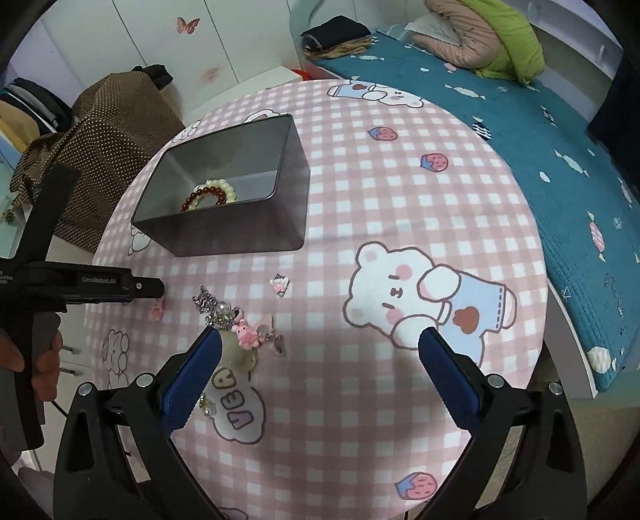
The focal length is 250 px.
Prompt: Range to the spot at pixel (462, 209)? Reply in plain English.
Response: The range from the camera to the spot at pixel (462, 209) is 18.6 cm.

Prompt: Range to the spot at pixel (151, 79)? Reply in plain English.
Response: The range from the camera to the spot at pixel (151, 79) is 66.4 cm.

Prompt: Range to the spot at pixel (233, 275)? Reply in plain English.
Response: The range from the camera to the spot at pixel (233, 275) is 20.3 cm.

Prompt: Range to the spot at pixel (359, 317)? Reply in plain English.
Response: The range from the camera to the spot at pixel (359, 317) is 16.9 cm.

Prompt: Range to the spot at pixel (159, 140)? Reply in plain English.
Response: The range from the camera to the spot at pixel (159, 140) is 63.6 cm.

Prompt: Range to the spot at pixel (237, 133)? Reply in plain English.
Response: The range from the camera to the spot at pixel (237, 133) is 19.2 cm.

